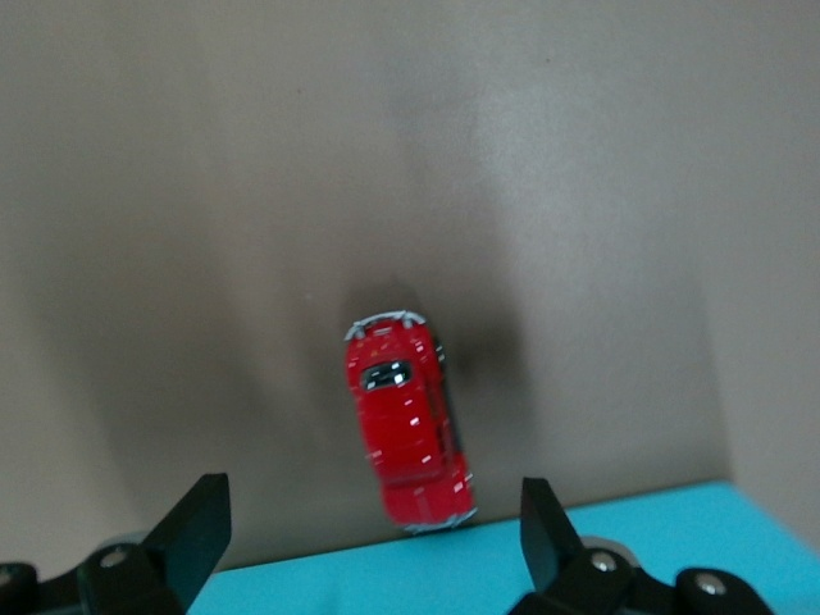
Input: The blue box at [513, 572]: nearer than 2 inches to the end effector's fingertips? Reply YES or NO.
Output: NO
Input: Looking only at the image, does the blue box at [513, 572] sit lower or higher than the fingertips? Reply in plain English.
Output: The blue box at [513, 572] is lower in the image.
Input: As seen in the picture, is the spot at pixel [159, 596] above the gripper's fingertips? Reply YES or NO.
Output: NO.
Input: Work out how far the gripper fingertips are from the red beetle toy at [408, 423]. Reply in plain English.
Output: Measured from the fingertips, the red beetle toy at [408, 423] is 2.4 inches away.
